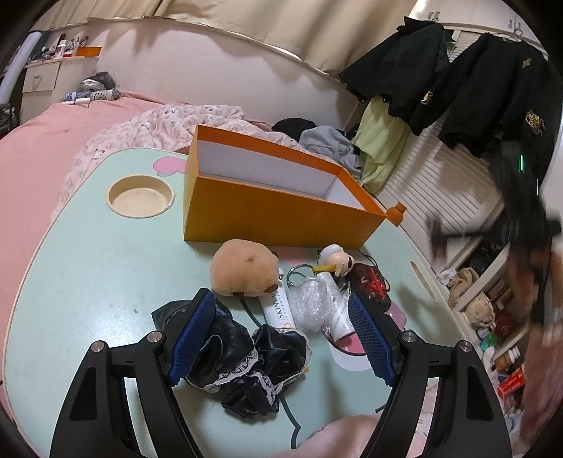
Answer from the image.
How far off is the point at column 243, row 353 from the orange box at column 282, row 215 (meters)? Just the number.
0.139

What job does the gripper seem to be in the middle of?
picking up or sorting tabletop items

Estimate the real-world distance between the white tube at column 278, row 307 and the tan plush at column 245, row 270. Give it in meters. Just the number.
0.038

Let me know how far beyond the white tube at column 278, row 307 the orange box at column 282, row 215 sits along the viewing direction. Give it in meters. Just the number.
0.054

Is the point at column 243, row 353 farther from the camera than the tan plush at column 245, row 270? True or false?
false

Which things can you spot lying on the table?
an orange box, a round tan item, a black crumpled item, a clear plastic bag, a small plush, a dark packet and cords

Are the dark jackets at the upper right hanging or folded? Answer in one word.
hanging

